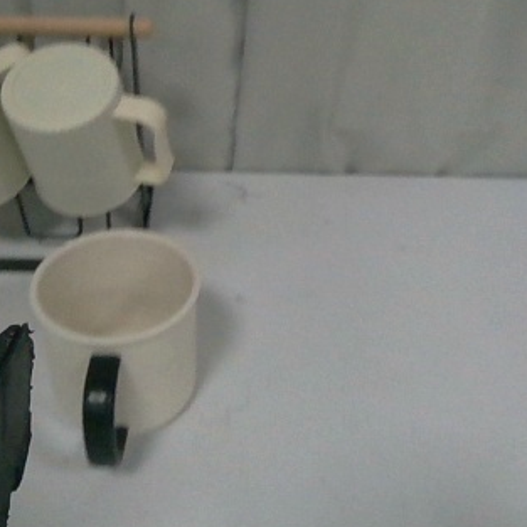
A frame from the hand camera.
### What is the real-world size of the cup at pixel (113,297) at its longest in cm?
11.9 centimetres.

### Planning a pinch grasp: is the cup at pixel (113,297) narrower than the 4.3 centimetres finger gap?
No.

